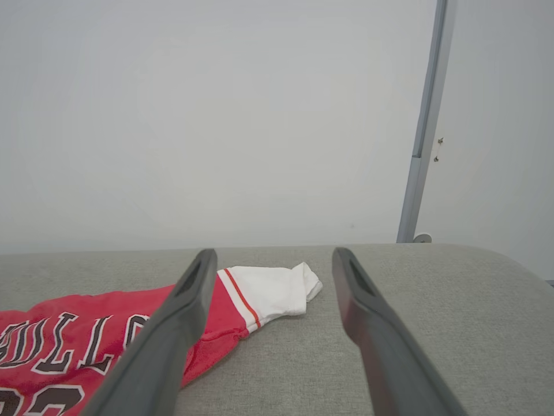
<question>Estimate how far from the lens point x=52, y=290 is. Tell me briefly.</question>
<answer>The range from the camera to point x=52, y=290 is 36.2 cm.</answer>
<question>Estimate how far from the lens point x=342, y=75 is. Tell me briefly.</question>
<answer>The range from the camera to point x=342, y=75 is 50.6 cm.</answer>
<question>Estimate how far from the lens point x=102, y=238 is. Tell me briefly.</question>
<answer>The range from the camera to point x=102, y=238 is 62.9 cm.</answer>
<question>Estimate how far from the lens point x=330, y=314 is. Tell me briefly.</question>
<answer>The range from the camera to point x=330, y=314 is 31.7 cm.</answer>
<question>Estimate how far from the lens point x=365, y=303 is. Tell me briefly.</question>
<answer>The range from the camera to point x=365, y=303 is 8.1 cm.</answer>
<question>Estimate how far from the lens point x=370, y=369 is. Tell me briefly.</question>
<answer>The range from the camera to point x=370, y=369 is 7.2 cm.</answer>
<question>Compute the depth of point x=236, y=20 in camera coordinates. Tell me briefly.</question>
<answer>The z-distance from the camera to point x=236, y=20 is 46.6 cm.</answer>
